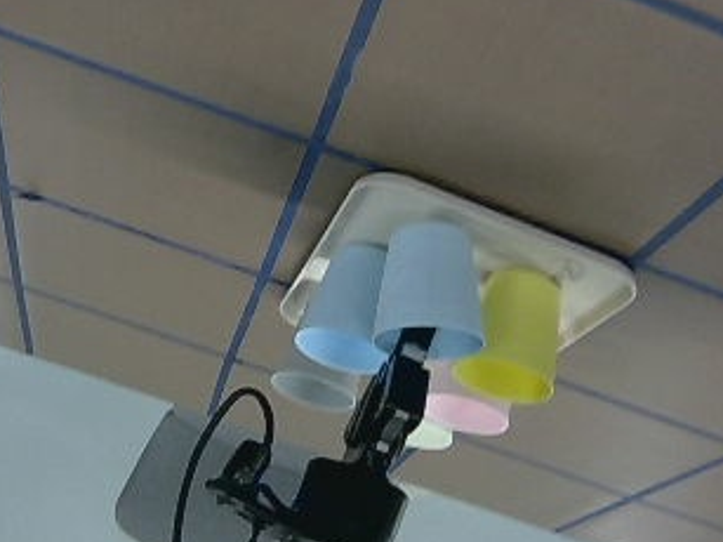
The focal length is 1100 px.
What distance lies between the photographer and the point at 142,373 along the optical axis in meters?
1.304

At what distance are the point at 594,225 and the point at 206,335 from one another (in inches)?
19.94

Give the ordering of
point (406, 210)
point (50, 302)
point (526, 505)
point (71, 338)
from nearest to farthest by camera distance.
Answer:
point (406, 210), point (50, 302), point (71, 338), point (526, 505)

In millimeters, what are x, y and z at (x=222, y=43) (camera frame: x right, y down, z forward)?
(-86, -140, 680)

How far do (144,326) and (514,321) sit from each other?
493mm

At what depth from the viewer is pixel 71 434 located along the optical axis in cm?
249.9

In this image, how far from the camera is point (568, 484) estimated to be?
1.239m

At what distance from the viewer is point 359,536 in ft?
2.278

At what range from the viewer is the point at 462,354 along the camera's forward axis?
2.518ft

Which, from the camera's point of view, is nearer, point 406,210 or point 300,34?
point 300,34

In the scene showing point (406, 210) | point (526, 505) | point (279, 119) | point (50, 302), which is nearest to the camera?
point (279, 119)

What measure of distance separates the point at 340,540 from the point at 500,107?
287mm

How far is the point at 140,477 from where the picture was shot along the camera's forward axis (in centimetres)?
207.0

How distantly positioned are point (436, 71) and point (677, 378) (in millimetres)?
411

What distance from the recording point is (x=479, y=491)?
4.451 ft

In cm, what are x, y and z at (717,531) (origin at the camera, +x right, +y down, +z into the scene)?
(40.2, 29.5, 124.2)

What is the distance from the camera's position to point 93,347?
4.172 ft

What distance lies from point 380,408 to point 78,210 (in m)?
0.366

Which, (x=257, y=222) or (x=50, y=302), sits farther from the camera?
(x=50, y=302)

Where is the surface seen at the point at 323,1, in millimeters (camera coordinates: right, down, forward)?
(-21, -151, 618)

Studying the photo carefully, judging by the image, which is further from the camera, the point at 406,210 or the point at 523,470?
the point at 523,470

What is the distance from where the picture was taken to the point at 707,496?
1149mm
